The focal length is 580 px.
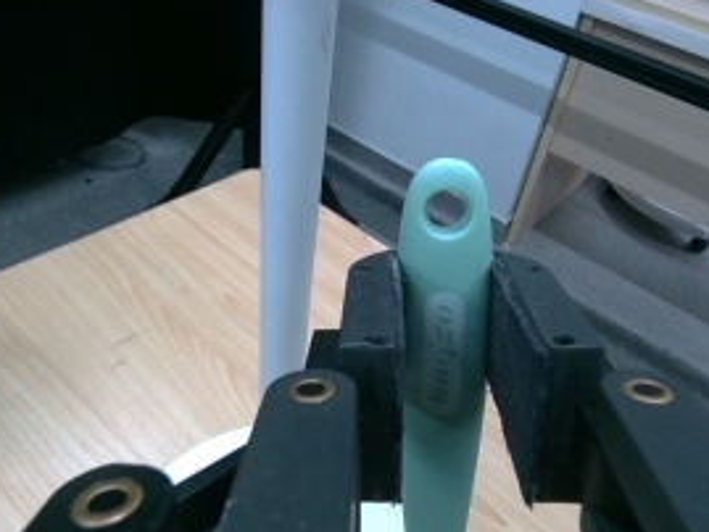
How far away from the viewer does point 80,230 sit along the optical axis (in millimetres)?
1525

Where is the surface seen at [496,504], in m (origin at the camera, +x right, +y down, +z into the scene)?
(0.109, 0.182, 0.431)

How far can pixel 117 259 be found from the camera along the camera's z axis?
590 mm

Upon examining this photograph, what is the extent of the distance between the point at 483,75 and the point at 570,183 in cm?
56.8

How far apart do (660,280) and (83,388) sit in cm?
161.0

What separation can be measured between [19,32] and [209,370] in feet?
3.983

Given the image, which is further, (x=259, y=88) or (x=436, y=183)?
(x=259, y=88)

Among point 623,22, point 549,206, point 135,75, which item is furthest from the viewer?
point 549,206

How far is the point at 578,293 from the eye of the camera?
1.546 metres

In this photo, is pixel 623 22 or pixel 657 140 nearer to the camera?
pixel 623 22

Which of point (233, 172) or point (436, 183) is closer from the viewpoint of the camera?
point (436, 183)

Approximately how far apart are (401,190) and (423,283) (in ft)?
5.682

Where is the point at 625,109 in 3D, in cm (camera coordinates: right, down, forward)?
(63.3, -36.6, 129.0)

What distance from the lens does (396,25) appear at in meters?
1.572

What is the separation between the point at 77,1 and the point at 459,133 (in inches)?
39.49

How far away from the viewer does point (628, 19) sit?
116.5cm

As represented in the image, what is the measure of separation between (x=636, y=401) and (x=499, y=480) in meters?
0.420

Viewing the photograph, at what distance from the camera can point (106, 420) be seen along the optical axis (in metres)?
0.455

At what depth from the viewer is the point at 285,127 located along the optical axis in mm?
156

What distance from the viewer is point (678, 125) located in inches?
48.26

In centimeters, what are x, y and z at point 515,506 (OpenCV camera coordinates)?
(12.3, 18.5, 43.1)

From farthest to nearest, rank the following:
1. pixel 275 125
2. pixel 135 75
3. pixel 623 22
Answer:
1. pixel 135 75
2. pixel 623 22
3. pixel 275 125

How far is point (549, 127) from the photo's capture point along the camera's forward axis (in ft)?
4.675
